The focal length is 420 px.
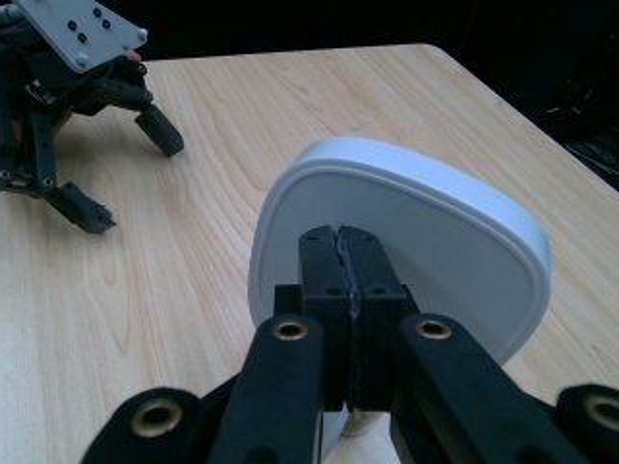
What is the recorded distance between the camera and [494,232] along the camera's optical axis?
93mm

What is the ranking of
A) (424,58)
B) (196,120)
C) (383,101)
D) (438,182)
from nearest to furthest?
(438,182) < (196,120) < (383,101) < (424,58)

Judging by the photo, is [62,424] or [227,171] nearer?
[62,424]

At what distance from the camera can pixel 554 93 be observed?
171.9cm

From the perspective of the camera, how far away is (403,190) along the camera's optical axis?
9.8cm

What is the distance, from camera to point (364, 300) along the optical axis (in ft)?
0.257

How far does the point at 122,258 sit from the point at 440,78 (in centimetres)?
44.2

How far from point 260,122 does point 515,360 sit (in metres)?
0.291

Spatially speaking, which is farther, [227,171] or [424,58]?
[424,58]

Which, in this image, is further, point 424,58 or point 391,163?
point 424,58

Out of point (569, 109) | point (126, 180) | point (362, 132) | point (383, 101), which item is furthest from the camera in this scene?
point (569, 109)

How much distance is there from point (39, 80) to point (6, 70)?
0.017m

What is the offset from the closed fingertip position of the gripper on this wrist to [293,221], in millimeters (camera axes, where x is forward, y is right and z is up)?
(19, -11, 10)

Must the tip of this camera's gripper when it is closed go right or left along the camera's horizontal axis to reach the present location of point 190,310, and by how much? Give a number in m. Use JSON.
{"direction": "left", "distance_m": 0.081}

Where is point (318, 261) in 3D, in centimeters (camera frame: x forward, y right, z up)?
(9.3, 0.2, -0.7)

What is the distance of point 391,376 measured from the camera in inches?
3.11

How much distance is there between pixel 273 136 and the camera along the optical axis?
1.288ft

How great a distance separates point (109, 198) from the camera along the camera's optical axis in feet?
1.009

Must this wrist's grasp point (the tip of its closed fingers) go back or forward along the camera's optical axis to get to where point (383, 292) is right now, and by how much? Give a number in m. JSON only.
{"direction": "back", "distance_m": 0.031}

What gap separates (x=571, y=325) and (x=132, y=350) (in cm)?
30.4

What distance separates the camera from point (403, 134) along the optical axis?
43.7 cm

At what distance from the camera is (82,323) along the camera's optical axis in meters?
0.242

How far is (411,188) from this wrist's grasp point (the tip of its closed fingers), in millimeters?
29

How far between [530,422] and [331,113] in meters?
0.412

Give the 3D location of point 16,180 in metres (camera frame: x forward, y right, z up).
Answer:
(0.238, -0.170, 0.030)

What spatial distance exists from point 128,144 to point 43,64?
0.119 meters

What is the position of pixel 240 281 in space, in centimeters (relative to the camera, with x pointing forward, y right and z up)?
(28.3, -4.6, -3.3)
